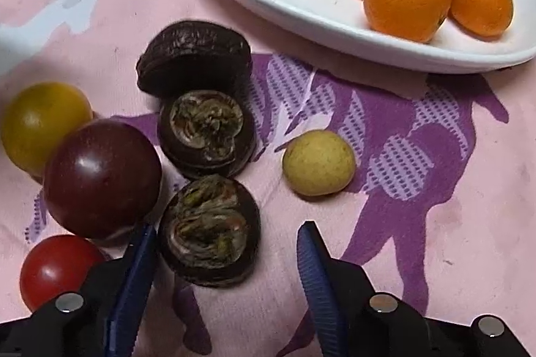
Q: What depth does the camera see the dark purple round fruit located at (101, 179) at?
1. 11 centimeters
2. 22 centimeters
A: 1. 11 centimeters
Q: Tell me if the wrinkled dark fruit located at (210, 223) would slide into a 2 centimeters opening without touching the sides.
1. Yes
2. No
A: 2. No
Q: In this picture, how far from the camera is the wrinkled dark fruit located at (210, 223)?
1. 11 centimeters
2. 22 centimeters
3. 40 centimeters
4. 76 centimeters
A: 1. 11 centimeters
